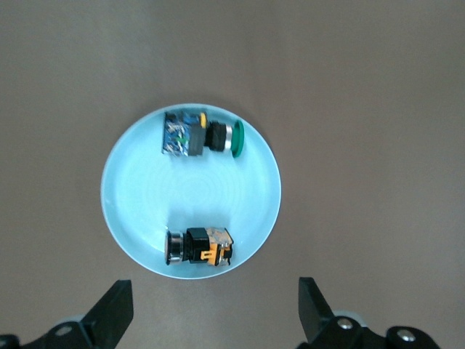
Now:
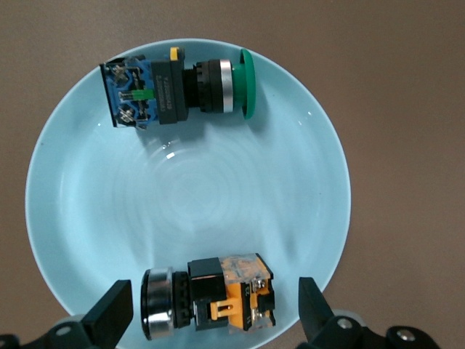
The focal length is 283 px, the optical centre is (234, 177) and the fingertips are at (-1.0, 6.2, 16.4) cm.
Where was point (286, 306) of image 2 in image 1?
[236, 256]
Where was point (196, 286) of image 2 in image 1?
[195, 242]
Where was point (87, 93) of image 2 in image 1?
[143, 125]
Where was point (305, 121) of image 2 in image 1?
[264, 161]
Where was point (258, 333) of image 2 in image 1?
[220, 268]
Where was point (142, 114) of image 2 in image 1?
[178, 148]
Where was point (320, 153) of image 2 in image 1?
[268, 179]
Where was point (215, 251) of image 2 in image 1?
[202, 223]
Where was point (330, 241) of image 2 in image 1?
[265, 226]
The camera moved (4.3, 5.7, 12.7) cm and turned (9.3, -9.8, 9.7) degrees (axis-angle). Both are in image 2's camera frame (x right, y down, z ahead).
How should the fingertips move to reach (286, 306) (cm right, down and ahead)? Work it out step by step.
In image 1: (236, 256)
Lens distortion: small
Without the rotation = (236, 256) rotated by (-9.3, 9.8, -9.7) degrees = (305, 305)
Shift in x = 305 - 286 = 19 px
Pixels from centre = 305 - 234 = 71 px
Depth = (focal length * move right - pixels from centre * move ahead) / shift = (283 * 4.3 - 71 * 12.7) / 19 = (1216.9 - 901.7) / 19 = 315.2 / 19 = 16.6 cm
Right of the camera = (x - centre x) * depth / focal length = (286 - 234) * 16.6 / 283 = 3.1 cm
Down from the camera = (y - centre y) * depth / focal length = (306 - 177) * 16.6 / 283 = 7.6 cm
Offset = (right, down, depth) - fingertips = (3.1, 7.6, 16.6) - (-1.0, 6.2, 16.4) = (4.1, 1.4, 0.2) cm
Between the fingers? maybe
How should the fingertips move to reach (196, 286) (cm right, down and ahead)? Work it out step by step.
In image 1: (195, 242)
Lens distortion: small
Without the rotation = (195, 242) rotated by (-9.3, 9.8, -9.7) degrees = (259, 294)
Shift in x = 259 - 196 = 63 px
Pixels from centre = 259 - 234 = 25 px
Depth = (focal length * move right - pixels from centre * move ahead) / shift = (283 * 4.3 - 25 * 12.7) / 63 = (1216.9 - 317.5) / 63 = 899.4 / 63 = 14.3 cm
Right of the camera = (x - centre x) * depth / focal length = (196 - 234) * 14.3 / 283 = -1.9 cm
Down from the camera = (y - centre y) * depth / focal length = (286 - 177) * 14.3 / 283 = 5.5 cm
Offset = (right, down, depth) - fingertips = (-1.9, 5.5, 14.3) - (-1.0, 6.2, 16.4) = (-0.9, -0.7, -2.1) cm
Between the fingers? yes
